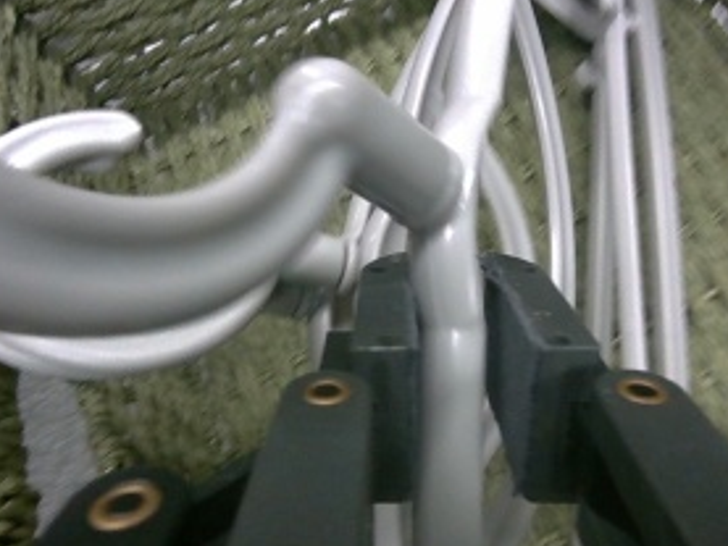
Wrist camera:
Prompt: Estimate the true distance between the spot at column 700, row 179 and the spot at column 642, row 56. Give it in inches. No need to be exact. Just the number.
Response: 2

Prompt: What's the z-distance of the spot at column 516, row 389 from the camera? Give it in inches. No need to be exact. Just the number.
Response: 3

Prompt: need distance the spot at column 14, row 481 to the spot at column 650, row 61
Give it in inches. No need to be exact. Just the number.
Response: 9

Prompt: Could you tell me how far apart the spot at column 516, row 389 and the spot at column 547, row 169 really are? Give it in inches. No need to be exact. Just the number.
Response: 6

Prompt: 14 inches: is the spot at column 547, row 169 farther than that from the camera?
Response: no

